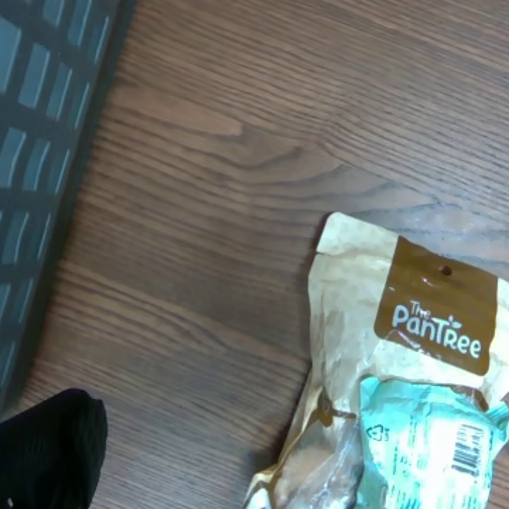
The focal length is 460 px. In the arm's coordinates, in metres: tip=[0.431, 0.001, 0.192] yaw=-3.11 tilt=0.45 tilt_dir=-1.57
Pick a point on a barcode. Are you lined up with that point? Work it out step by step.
Barcode: at (470, 436)
Going straight down, the gripper lands at: (313, 311)
Error right in the image ≈ 0.081 m
Error up in the image ≈ -0.060 m
Image right, in the arm's axes = (cos(yaw), sin(yaw)) = (cos(-3.11), sin(-3.11)) = (-1.000, -0.032)
Image up, in the arm's axes = (-sin(yaw), cos(yaw)) = (0.032, -1.000)
Move = error right × image right + error up × image up = 0.081 × (-1.000, -0.032) + (-0.060) × (0.032, -1.000) = (-0.083, 0.057) m
Target = tip + move = (0.431, 0.001) + (-0.083, 0.057) = (0.348, 0.058) m
Distance to move = √((-0.083)² + 0.057²) = 0.101 m
Lined up (within 0.02 m)? 0.101 ≥ 0.02, so no
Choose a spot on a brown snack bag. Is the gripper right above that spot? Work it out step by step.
Brown snack bag: at (423, 323)
Going straight down, the gripper lands at: (313, 311)
Error right in the image ≈ 0.062 m
Error up in the image ≈ -0.005 m
Image right, in the arm's axes = (cos(yaw), sin(yaw)) = (cos(-3.11), sin(-3.11)) = (-1.000, -0.032)
Image up, in the arm's axes = (-sin(yaw), cos(yaw)) = (0.032, -1.000)
Move = error right × image right + error up × image up = 0.062 × (-1.000, -0.032) + (-0.005) × (0.032, -1.000) = (-0.062, 0.003) m
Target = tip + move = (0.431, 0.001) + (-0.062, 0.003) = (0.369, 0.004) m
Distance to move = √((-0.062)² + 0.003²) = 0.062 m
Lined up (within 0.02 m)? 0.062 ≥ 0.02, so no
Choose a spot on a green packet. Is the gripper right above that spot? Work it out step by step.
Green packet: at (433, 440)
Going straight down, the gripper lands at: (313, 311)
Error right in the image ≈ 0.062 m
Error up in the image ≈ -0.061 m
Image right, in the arm's axes = (cos(yaw), sin(yaw)) = (cos(-3.11), sin(-3.11)) = (-1.000, -0.032)
Image up, in the arm's axes = (-sin(yaw), cos(yaw)) = (0.032, -1.000)
Move = error right × image right + error up × image up = 0.062 × (-1.000, -0.032) + (-0.061) × (0.032, -1.000) = (-0.064, 0.059) m
Target = tip + move = (0.431, 0.001) + (-0.064, 0.059) = (0.367, 0.060) m
Distance to move = √((-0.064)² + 0.059²) = 0.087 m
Lined up (within 0.02 m)? 0.087 ≥ 0.02, so no
